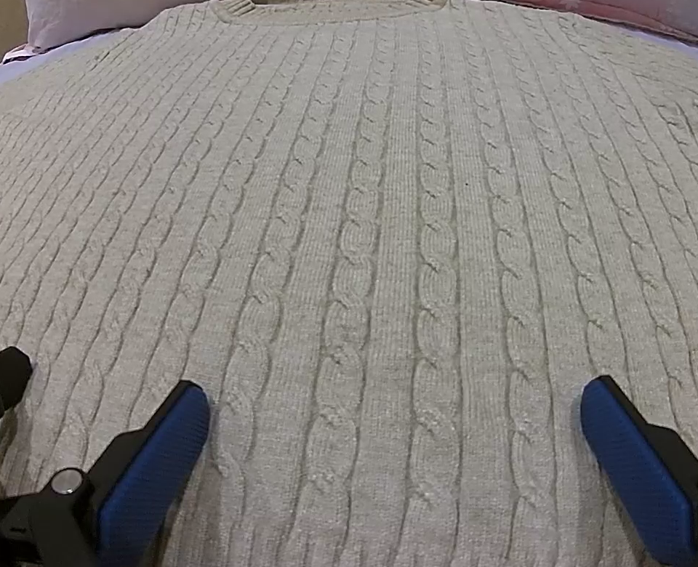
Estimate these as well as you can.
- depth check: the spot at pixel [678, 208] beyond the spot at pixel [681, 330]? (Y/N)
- Y
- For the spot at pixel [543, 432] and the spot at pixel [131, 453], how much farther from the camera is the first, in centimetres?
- 2.5 cm
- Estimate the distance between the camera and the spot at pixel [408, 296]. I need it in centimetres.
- 13.8 cm
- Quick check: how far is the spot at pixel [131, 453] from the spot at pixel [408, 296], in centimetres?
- 9.2 cm
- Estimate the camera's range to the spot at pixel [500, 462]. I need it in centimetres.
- 10.2 cm
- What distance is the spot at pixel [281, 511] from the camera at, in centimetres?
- 9.9 cm
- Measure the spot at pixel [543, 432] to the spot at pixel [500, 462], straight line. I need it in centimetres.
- 1.5 cm
